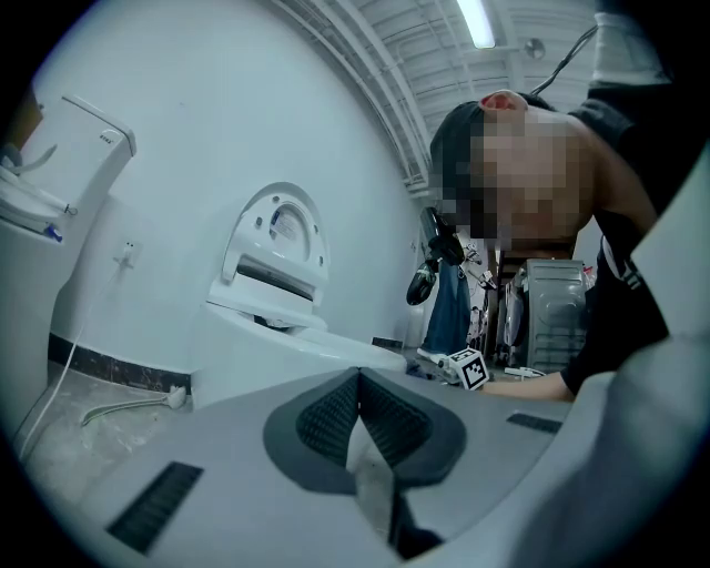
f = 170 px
1. Locate a toilet and estimate the distance from the camera (centimetres).
(284, 322), 48.2 cm
2. The spot at (262, 223) to the spot at (321, 336), how far?
42.2 cm
